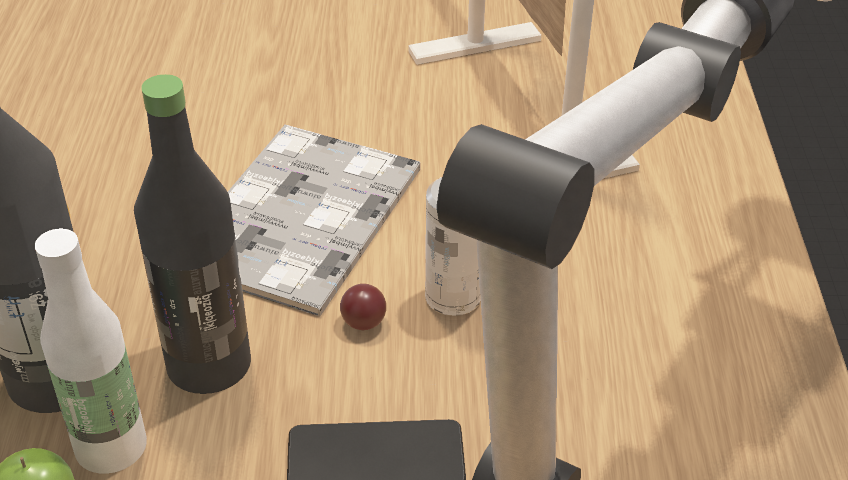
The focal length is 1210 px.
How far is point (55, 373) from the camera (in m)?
0.924
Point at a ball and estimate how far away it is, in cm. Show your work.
Location: (363, 306)
Endpoints: (347, 290), (379, 323)
Span in the image = √((379 - 347)² + (323 - 290)²) = 46 px
True span ≈ 4.2 cm
Depth = focal length · true span / span in the image = 1210 · 4.2 / 46 = 110.5 cm
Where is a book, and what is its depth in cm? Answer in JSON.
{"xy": [311, 214], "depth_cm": 122.3}
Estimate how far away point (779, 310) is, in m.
1.143
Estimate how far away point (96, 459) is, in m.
0.987
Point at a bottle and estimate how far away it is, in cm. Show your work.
Location: (189, 252)
Endpoints: (140, 243), (233, 224)
Span in the image = √((233 - 140)² + (243 - 224)²) = 95 px
True span ≈ 7.4 cm
Depth = focal length · true span / span in the image = 1210 · 7.4 / 95 = 94.3 cm
